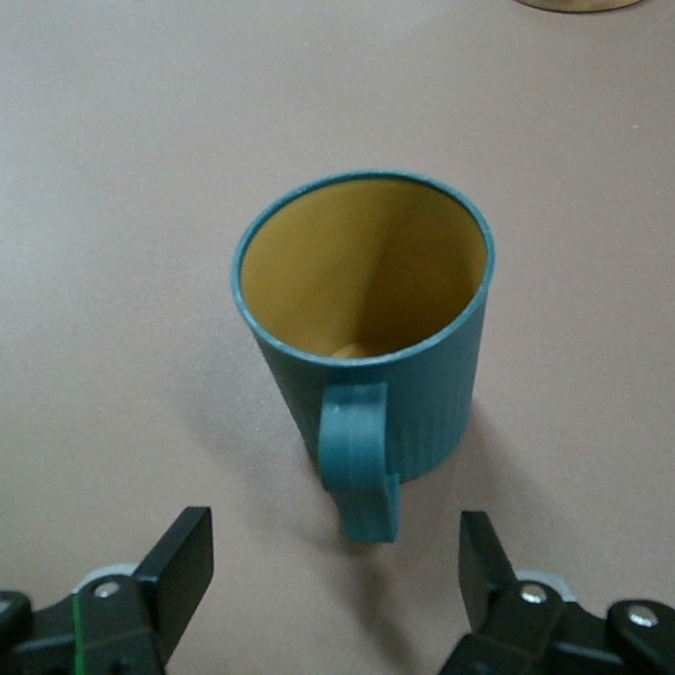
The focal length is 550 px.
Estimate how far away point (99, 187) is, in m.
0.363
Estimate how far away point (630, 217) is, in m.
0.302
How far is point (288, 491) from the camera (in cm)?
22.6
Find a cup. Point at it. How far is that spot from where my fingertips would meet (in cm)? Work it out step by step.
Where the fingertips would meet: at (335, 549), depth ≈ 16.4 cm
Cup: at (360, 274), depth ≈ 22.8 cm
Forward = object depth - fingertip depth = 22.8 - 16.4 = 6.4 cm
Right of the fingertips ≈ 0.6 cm
Down from the fingertips ≈ -9.1 cm
Distance = √(forward² + right² + down²) = √(6.4² + 0.6² + (-9.1)²) = 11.1 cm
